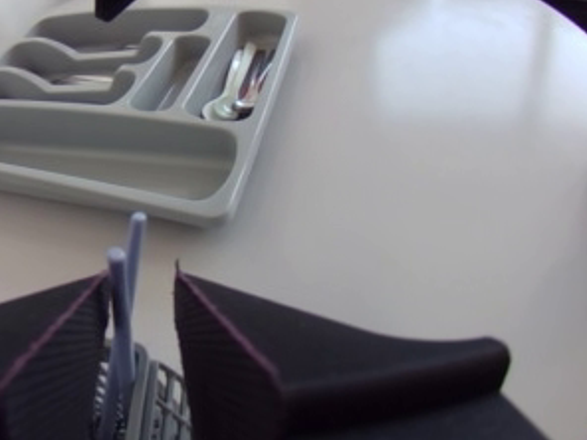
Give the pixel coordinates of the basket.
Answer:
(155, 425)

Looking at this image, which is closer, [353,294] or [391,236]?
[353,294]

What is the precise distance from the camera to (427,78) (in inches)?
16.10

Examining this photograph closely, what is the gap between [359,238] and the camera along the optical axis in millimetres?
306

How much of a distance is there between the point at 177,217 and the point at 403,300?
0.158m

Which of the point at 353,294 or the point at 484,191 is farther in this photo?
the point at 484,191

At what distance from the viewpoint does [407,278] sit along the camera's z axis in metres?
0.284

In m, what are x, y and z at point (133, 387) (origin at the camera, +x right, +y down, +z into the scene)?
(-0.048, 0.055, 0.132)

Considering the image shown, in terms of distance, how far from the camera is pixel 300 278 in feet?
0.953

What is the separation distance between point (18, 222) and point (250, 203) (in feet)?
0.665

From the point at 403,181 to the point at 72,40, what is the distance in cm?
46.4

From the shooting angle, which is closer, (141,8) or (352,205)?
(352,205)

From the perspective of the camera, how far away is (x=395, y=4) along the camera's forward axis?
50.8 cm

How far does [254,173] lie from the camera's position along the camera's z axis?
0.352 meters

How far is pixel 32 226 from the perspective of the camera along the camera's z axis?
331 mm

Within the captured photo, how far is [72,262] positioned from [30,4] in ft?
2.542

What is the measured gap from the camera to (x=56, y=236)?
323mm

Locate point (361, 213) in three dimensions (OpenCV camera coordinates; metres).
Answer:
(0.049, -0.004, 0.319)
